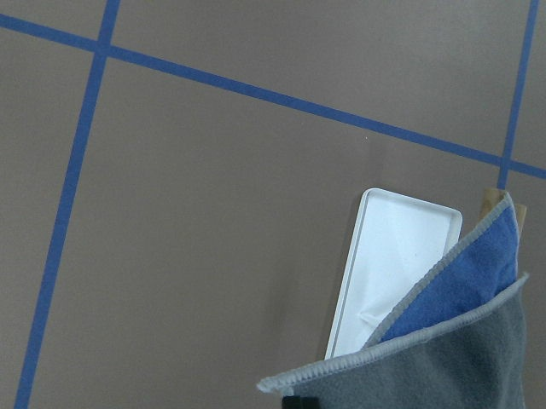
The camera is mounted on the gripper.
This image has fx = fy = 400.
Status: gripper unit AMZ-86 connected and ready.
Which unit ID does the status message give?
AMZ-86
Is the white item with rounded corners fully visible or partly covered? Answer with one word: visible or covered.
Covered
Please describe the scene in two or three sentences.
A flat brownish-grey surface is crossed by blue lines that form a large grid. On the right, a white rectangular tray with rounded corners lies partly under blue and grey material with pale edging. A tan object shows behind the material, and much of the surface is bare.
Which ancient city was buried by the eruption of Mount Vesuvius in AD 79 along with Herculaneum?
Pompeii
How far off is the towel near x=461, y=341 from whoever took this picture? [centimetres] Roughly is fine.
23 centimeters
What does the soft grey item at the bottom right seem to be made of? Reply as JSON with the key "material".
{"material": "fabric"}
